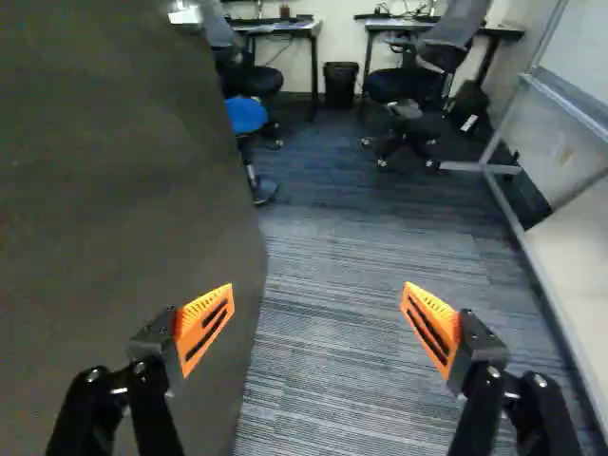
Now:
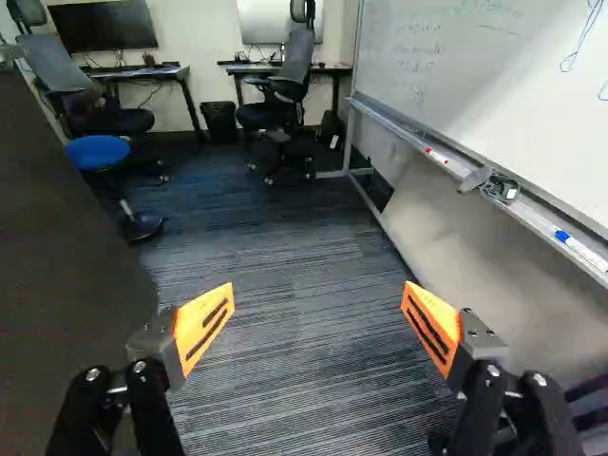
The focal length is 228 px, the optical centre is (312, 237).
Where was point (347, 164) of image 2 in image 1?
[487, 158]
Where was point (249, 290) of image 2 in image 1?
[348, 284]
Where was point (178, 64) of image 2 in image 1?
[311, 17]
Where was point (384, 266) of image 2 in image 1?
[514, 305]
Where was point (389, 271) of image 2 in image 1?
[519, 313]
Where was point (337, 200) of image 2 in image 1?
[462, 202]
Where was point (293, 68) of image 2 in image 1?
[451, 28]
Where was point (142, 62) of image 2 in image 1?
[278, 14]
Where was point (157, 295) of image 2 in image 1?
[267, 264]
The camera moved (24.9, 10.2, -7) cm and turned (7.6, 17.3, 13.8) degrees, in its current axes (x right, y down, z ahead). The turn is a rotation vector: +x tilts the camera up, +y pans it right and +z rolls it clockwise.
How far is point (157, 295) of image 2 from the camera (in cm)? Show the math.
Same point in image 1: (267, 264)
Lens distortion: small
With the camera's turn undone = (267, 264) rotated by (-7.6, -17.3, -13.8) degrees = (200, 321)
Shift in x = 200 - 157 = 43 px
Pixels from centre = 200 - 312 = -112 px
Depth = (focal length * move right - pixels from centre * move ahead) / shift = (228 * 24.9 - (-112) * (-7)) / 43 = (5677.2 - 784) / 43 = 4893.2 / 43 = 113.8 cm
